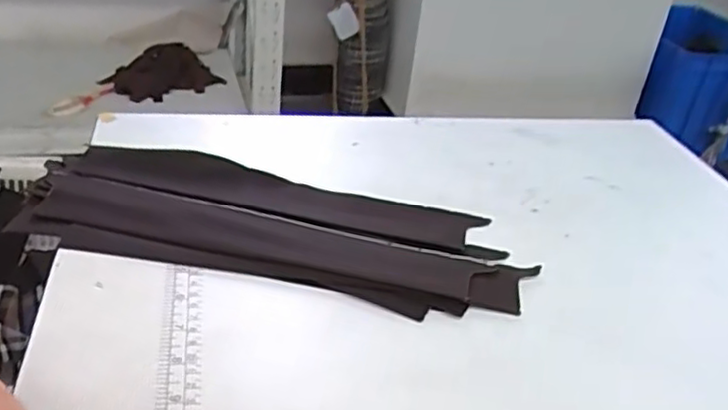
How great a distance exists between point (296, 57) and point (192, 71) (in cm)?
40.1

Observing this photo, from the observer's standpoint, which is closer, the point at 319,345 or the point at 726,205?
the point at 319,345

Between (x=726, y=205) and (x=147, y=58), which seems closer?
(x=726, y=205)

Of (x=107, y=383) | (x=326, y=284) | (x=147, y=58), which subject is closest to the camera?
(x=107, y=383)

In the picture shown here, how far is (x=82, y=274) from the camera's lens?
394 mm

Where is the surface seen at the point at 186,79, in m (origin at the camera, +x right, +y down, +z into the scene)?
(-0.525, -0.373, 1.971)

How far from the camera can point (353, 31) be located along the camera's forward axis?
1.976 m

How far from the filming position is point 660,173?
57.6 cm

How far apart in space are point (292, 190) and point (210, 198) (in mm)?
63

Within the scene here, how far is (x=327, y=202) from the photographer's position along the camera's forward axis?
48.8 cm

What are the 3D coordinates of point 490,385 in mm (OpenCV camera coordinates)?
(65, 94, 356)

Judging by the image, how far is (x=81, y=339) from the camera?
0.353 metres

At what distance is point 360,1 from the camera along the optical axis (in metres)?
1.998

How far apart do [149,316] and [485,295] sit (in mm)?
197

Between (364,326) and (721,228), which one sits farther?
(721,228)

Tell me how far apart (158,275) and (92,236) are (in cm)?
6.0

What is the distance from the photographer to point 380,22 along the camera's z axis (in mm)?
2019

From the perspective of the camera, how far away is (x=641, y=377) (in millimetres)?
370

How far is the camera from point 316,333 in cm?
37.8

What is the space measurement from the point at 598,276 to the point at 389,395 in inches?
7.19

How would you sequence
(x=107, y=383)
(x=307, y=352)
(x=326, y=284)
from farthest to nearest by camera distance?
(x=326, y=284) > (x=307, y=352) > (x=107, y=383)

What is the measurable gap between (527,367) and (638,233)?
18.4cm

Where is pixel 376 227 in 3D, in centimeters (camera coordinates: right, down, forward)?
(0.8, 1.6, 46.0)
